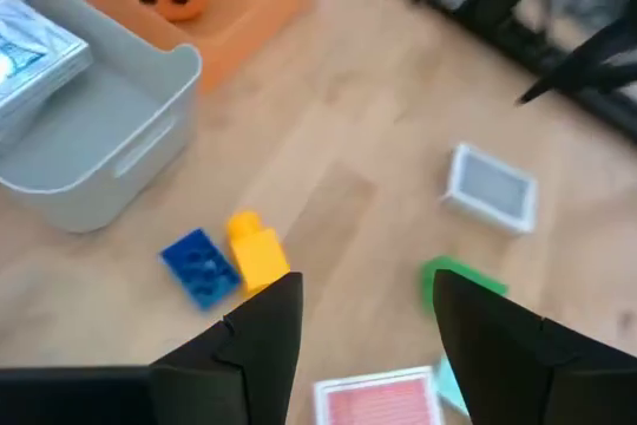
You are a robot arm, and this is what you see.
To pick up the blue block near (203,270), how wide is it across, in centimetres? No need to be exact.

~3 centimetres.

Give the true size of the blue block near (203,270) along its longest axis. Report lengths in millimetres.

~48 millimetres.

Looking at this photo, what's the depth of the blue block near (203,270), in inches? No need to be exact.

~10 inches.

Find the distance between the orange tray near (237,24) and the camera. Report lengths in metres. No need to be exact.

~0.29 metres.

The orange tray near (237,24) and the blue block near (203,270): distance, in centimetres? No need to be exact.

~19 centimetres.

